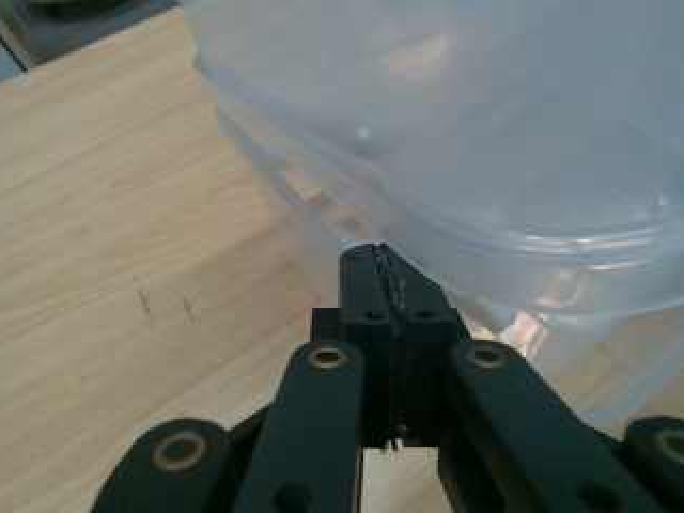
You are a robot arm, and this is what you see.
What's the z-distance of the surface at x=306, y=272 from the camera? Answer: 10.2 in.
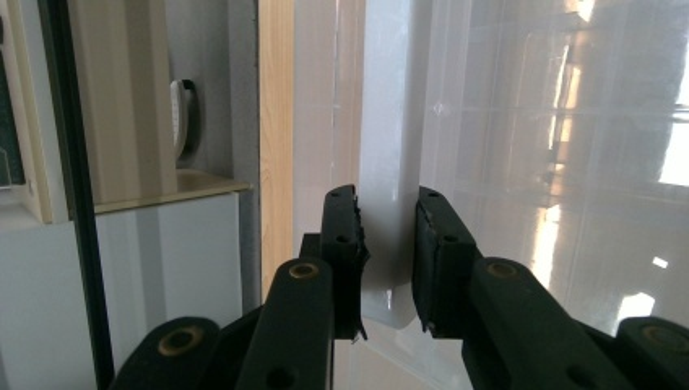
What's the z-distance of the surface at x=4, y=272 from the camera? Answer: 40.2 in.
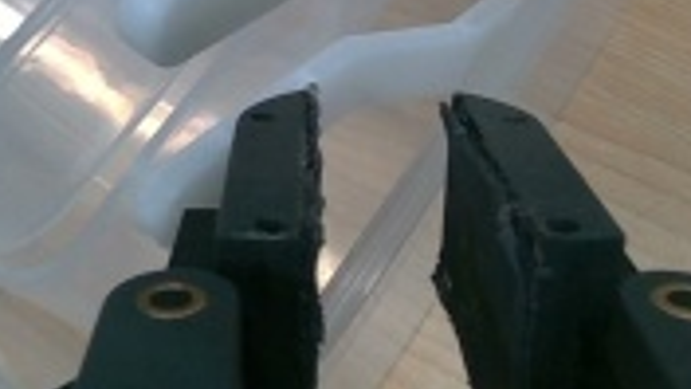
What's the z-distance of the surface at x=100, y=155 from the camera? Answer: 8.9 in.
